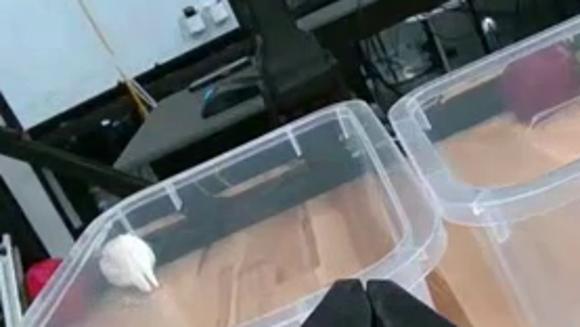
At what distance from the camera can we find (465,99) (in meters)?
0.371

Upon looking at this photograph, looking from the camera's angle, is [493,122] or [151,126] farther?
[151,126]

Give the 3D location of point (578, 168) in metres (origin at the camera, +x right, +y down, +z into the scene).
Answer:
(0.089, 0.002, 0.206)

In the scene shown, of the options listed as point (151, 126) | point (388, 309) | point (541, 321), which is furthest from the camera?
point (151, 126)

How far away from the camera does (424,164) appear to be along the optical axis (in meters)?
0.270

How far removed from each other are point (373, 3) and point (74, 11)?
2.521 metres

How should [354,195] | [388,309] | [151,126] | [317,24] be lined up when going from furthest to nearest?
[151,126]
[317,24]
[354,195]
[388,309]

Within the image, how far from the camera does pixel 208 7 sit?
10.771 ft

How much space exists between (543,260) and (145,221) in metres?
0.286

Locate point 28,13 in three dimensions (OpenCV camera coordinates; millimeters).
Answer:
(-1217, -696, 3249)

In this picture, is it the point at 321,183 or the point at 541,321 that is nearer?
the point at 541,321

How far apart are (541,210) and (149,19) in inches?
127.49

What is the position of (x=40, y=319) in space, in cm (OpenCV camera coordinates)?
(-11.4, 7.2, 31.4)

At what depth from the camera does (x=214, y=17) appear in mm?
3292

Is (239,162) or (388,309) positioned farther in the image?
(239,162)

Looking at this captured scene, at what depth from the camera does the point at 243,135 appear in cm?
108.3

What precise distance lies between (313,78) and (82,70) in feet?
9.351

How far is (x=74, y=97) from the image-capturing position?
338.9cm

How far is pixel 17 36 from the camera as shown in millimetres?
3280

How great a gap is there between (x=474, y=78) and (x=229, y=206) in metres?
0.175

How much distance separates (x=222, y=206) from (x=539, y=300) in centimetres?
25.7

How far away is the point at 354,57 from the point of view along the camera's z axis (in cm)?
106.0

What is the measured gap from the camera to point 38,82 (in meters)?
3.356
